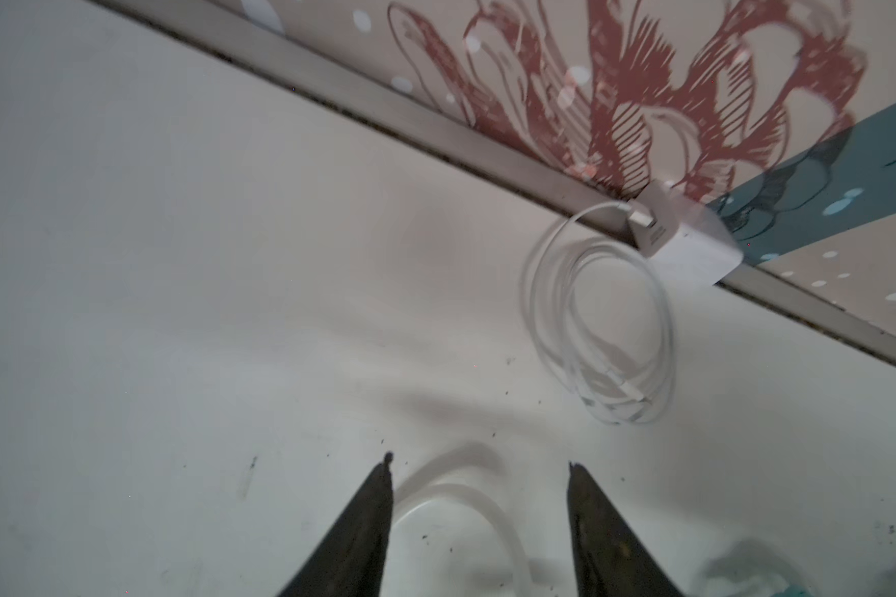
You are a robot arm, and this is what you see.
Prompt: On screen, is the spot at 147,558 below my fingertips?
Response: yes

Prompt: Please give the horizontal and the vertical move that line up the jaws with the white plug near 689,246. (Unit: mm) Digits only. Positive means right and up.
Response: [122, 17]

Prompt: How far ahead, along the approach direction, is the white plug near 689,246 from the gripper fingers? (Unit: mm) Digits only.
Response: 124

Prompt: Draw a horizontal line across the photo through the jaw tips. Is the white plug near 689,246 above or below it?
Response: above

